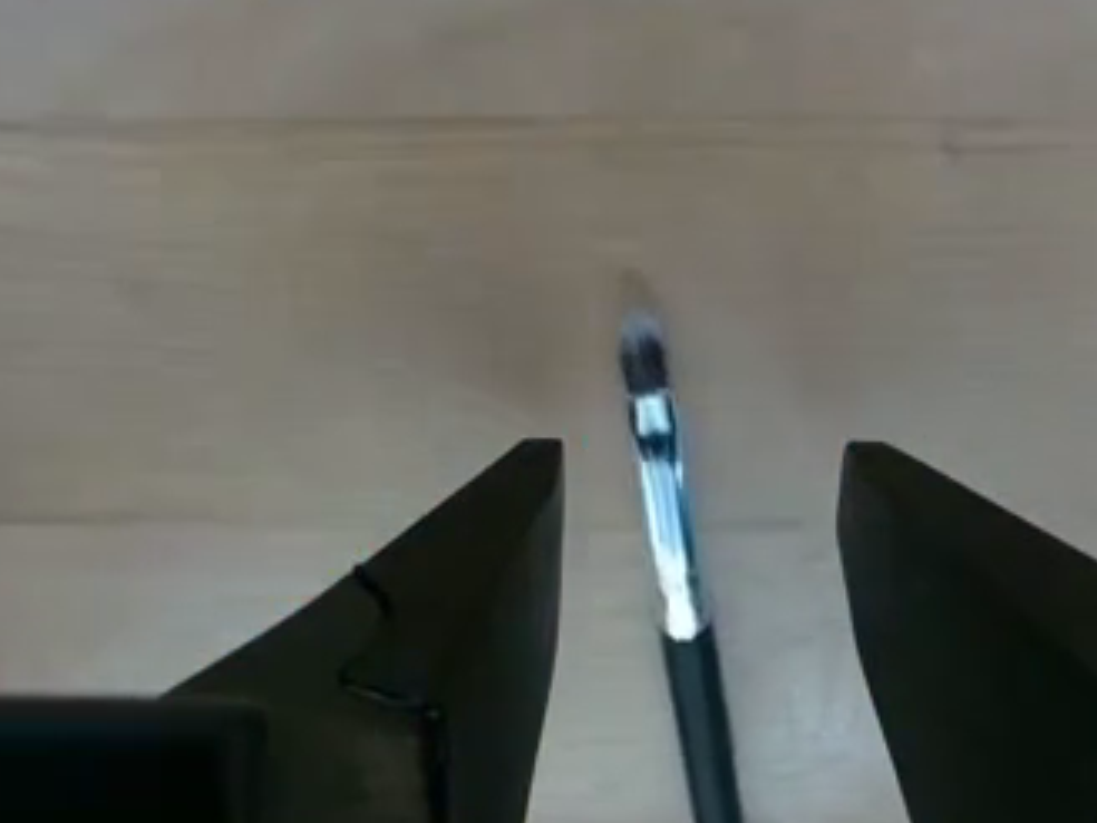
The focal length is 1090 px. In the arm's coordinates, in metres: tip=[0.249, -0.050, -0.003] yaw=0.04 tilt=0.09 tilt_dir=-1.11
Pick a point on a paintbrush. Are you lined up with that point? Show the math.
Paintbrush: pixel (673, 570)
Going straight down, the gripper lands at: (690, 446)
Gap right in the image ≈ -0.002 m
Gap up in the image ≈ -0.016 m
Image right, in the arm's axes = (cos(yaw), sin(yaw)) = (cos(0.04), sin(0.04)) = (0.999, 0.040)
Image up, in the arm's axes = (-sin(yaw), cos(yaw)) = (-0.040, 0.999)
Move = gap right · image right + gap up · image up = -0.002 · (0.999, 0.040) + (-0.016) · (-0.040, 0.999) = (-0.001, -0.016) m
Target = tip + move = (0.249, -0.050) + (-0.001, -0.016) = (0.248, -0.066) m
Distance to move = √((-0.001)² + (-0.016)²) = 0.016 m
Lined up (within 0.02 m)? 0.016 < 0.02, so yes
